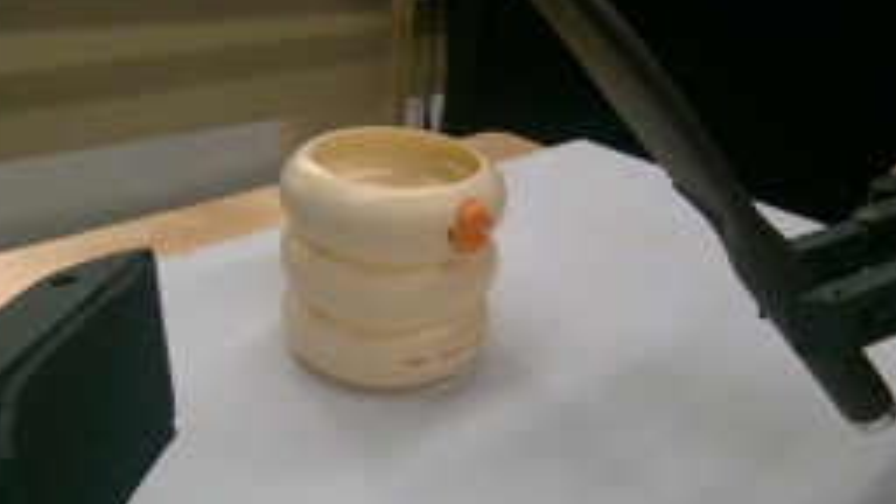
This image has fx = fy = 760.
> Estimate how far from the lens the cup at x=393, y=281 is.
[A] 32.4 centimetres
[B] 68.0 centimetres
A
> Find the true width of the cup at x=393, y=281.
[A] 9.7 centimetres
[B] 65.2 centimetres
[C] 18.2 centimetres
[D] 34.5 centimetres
A
